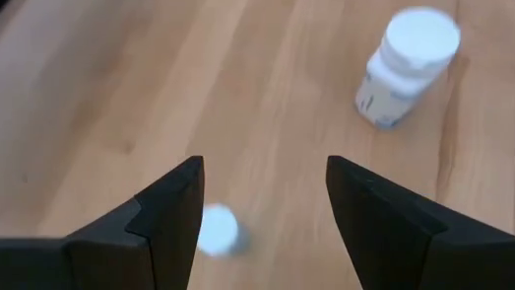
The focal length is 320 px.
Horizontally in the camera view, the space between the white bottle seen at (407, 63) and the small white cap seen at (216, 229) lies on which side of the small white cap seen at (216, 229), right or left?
right
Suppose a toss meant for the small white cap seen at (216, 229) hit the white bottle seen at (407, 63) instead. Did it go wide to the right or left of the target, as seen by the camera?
right
